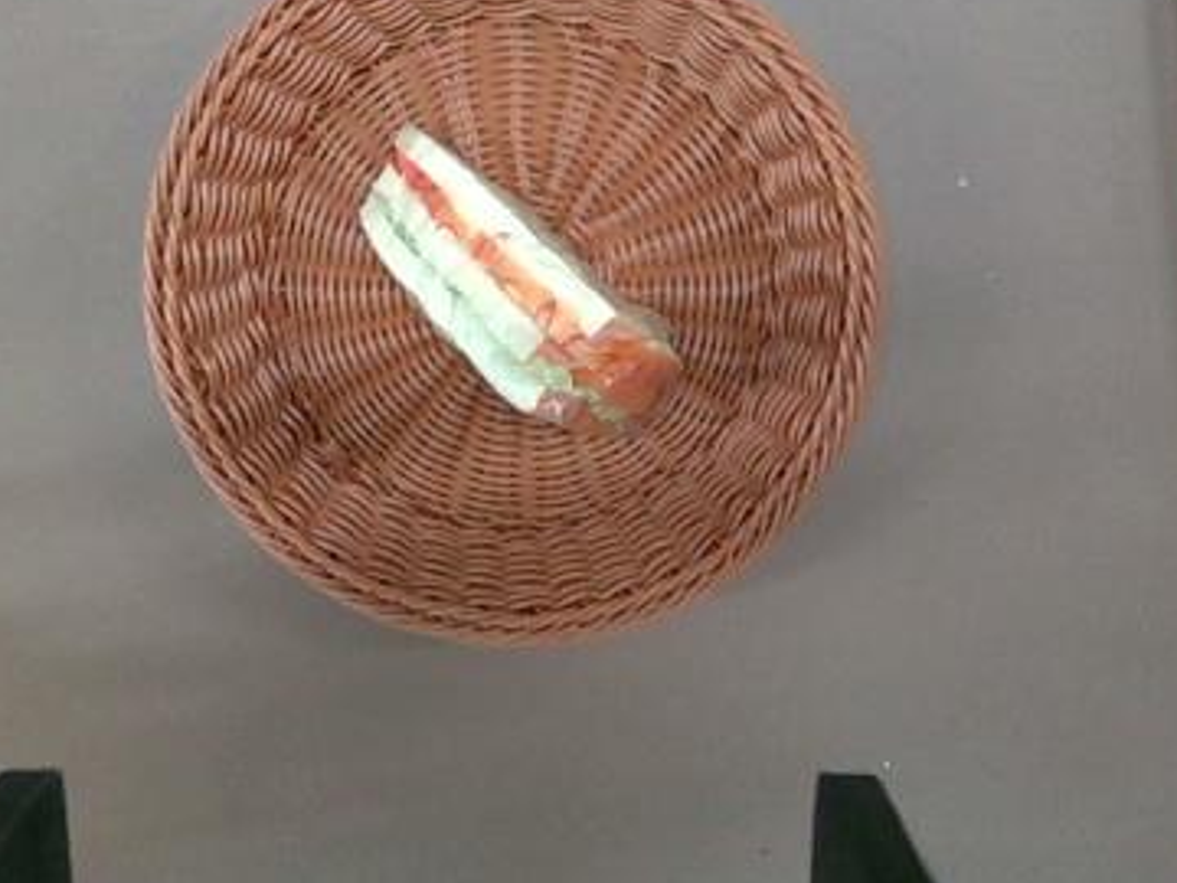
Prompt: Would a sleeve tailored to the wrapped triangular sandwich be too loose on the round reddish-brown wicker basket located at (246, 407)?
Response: No

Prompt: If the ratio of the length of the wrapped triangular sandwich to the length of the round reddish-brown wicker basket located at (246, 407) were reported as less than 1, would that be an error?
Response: No

